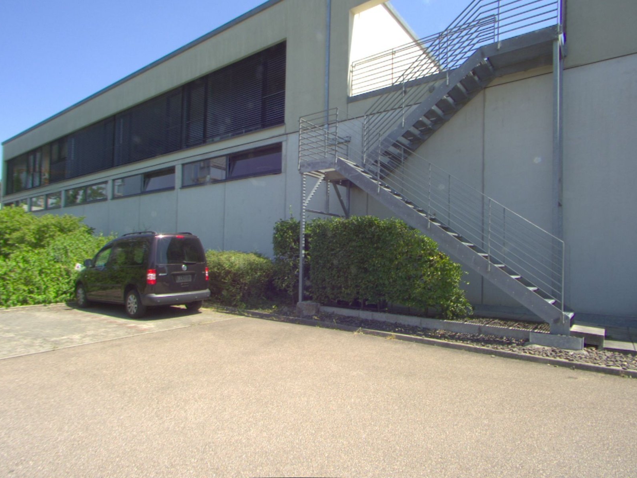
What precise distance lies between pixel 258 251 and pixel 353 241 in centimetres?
533

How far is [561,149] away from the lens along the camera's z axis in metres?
7.43

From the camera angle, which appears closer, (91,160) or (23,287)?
(23,287)

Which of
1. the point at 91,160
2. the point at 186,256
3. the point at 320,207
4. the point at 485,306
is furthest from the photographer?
the point at 91,160

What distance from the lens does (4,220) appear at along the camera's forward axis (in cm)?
1963

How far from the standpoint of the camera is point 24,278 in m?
9.96

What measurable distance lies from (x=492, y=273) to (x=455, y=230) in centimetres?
125

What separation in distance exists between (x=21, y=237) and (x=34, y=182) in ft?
39.6

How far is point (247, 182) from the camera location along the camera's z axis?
13310 millimetres

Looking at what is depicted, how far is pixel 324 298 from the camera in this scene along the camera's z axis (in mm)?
8498

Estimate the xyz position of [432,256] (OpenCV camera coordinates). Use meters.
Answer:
(2.08, 0.31, 7.30)

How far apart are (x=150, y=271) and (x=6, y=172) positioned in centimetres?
2993

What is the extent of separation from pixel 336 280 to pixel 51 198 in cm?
2393

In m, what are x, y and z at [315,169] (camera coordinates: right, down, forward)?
(-0.09, -1.51, 8.81)

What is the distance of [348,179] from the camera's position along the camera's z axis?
971 cm

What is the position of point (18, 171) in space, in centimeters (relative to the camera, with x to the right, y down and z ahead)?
(-2236, -481, 2792)

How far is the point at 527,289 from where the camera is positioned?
20.6ft

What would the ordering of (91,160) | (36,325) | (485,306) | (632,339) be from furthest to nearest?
(91,160)
(485,306)
(36,325)
(632,339)

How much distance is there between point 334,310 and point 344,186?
367 centimetres

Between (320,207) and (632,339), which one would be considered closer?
(632,339)

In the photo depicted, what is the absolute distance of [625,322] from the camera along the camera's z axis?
24.1ft

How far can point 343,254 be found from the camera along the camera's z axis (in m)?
8.11
